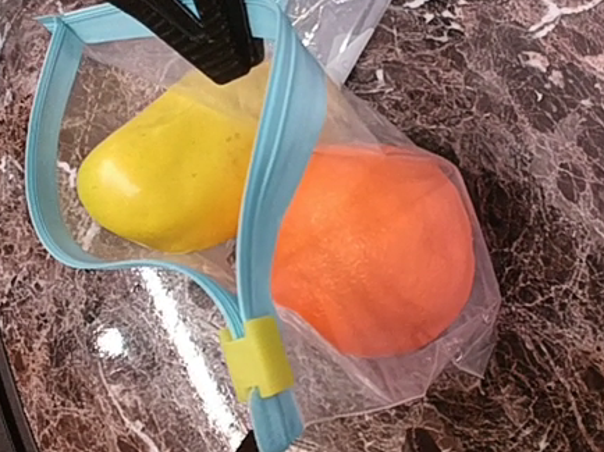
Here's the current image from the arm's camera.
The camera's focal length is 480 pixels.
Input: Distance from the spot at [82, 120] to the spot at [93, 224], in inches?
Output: Looks like 3.0 inches.
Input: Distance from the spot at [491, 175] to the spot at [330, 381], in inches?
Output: Looks like 4.5 inches.
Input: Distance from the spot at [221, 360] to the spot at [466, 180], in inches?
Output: Looks like 5.3 inches.
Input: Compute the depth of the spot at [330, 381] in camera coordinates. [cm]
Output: Looks like 18.9 centimeters.
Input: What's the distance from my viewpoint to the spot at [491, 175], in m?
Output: It's roughly 0.201 meters from the lens.
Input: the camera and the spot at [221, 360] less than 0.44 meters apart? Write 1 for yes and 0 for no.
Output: 1
